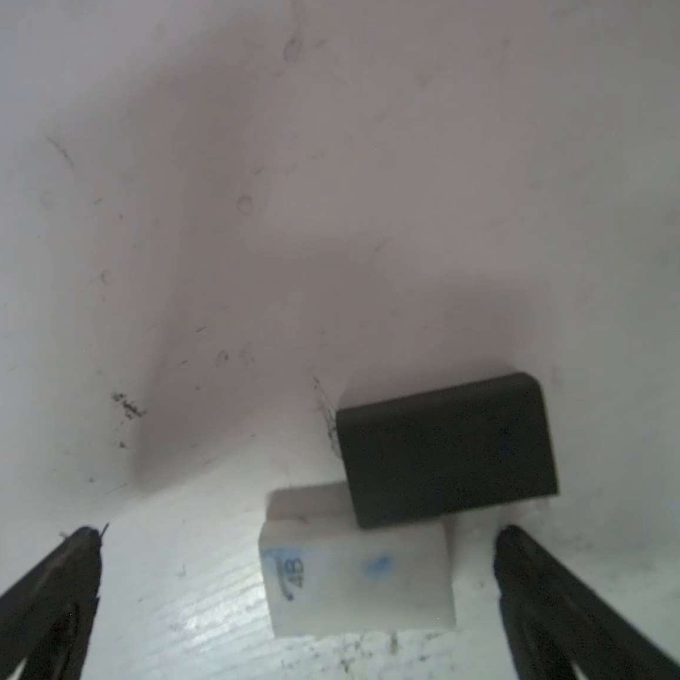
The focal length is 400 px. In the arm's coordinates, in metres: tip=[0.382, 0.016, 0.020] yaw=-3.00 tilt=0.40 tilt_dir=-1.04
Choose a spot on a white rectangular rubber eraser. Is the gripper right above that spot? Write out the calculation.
White rectangular rubber eraser: at (355, 577)
Where the gripper would land: (300, 549)
Offset right in the image ≈ 0.013 m
Offset up in the image ≈ -0.006 m
Image right, in the arm's axes = (cos(yaw), sin(yaw)) = (cos(-3.00), sin(-3.00)) = (-0.990, -0.141)
Image up, in the arm's axes = (-sin(yaw), cos(yaw)) = (0.141, -0.990)
Move = offset right · image right + offset up · image up = 0.013 · (-0.990, -0.141) + (-0.006) · (0.141, -0.990) = (-0.014, 0.004) m
Goal = tip + move = (0.382, 0.016) + (-0.014, 0.004) = (0.368, 0.020) m
Length of the move = √((-0.014)² + 0.004²) = 0.015 m
Lined up (within 0.02 m)? 0.015 < 0.02, so yes
